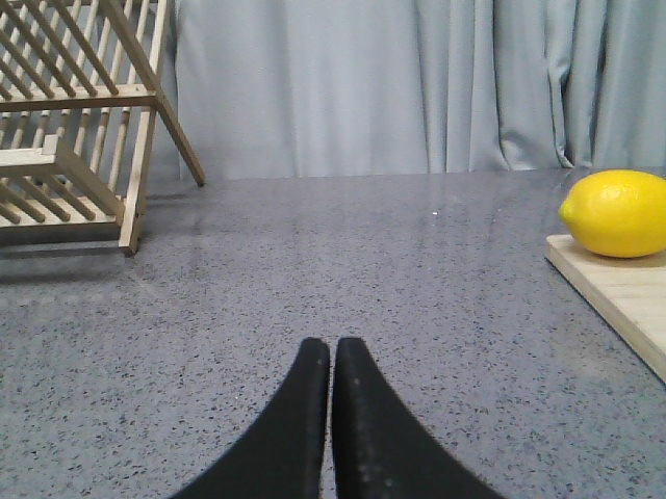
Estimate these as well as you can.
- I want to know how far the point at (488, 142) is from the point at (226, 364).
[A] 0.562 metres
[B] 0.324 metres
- A
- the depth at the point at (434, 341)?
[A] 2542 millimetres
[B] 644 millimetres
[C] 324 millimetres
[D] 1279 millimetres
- C
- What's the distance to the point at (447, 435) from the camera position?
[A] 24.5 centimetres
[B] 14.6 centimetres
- A
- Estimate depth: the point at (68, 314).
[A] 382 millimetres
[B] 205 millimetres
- A
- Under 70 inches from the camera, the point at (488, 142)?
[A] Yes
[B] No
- A
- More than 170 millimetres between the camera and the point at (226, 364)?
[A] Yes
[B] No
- A
